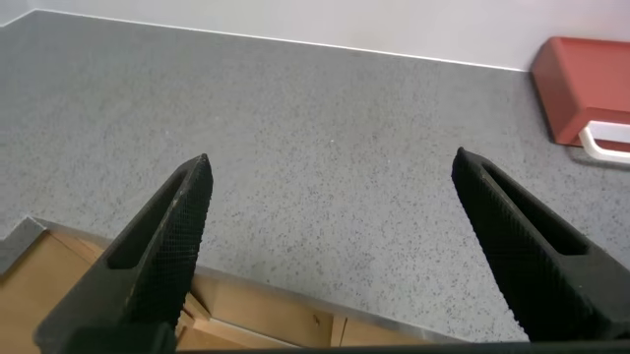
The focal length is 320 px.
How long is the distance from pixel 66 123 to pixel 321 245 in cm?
53.5

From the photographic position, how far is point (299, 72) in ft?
2.21

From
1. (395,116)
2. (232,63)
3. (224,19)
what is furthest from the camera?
(224,19)

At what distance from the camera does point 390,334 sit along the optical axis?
1.189 feet

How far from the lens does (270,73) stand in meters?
0.67

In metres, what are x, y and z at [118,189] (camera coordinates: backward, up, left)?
(-0.483, -0.021, 0.291)

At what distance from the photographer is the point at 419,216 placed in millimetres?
437

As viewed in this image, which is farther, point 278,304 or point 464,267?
point 278,304

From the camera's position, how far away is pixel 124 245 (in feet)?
0.26

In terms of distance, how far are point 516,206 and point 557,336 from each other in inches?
1.26

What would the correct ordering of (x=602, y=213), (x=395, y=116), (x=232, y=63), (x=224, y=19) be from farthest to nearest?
(x=224, y=19) > (x=232, y=63) > (x=395, y=116) > (x=602, y=213)

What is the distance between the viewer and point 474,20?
0.61 m

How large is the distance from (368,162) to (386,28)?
34.8 cm

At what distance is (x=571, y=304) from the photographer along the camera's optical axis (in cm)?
6.6

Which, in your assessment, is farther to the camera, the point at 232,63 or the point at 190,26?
the point at 190,26

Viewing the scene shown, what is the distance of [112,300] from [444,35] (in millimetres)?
736

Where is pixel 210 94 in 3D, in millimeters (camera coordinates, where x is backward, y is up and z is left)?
(-633, 161, 197)

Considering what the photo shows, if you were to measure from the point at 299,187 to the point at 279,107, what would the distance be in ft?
0.64

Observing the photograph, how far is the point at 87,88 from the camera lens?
25.94 inches

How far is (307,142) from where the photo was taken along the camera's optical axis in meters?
0.54

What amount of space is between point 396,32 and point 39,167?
711 millimetres

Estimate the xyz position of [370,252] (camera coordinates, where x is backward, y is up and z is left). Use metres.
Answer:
(-0.405, -0.097, -0.079)

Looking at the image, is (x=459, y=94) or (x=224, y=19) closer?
(x=459, y=94)
